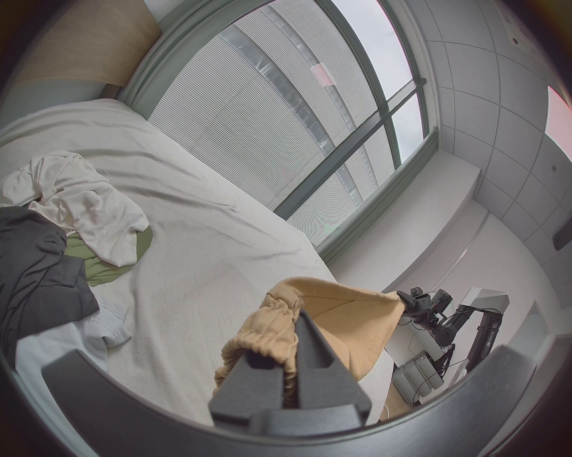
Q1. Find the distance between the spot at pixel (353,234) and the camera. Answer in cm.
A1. 194.6

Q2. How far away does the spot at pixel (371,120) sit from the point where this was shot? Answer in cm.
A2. 126.4

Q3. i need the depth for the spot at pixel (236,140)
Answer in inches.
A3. 40.1

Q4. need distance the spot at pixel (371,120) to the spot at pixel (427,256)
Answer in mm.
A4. 2038

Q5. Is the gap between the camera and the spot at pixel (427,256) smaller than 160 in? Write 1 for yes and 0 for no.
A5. 1

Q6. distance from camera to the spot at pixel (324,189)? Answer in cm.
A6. 152.9

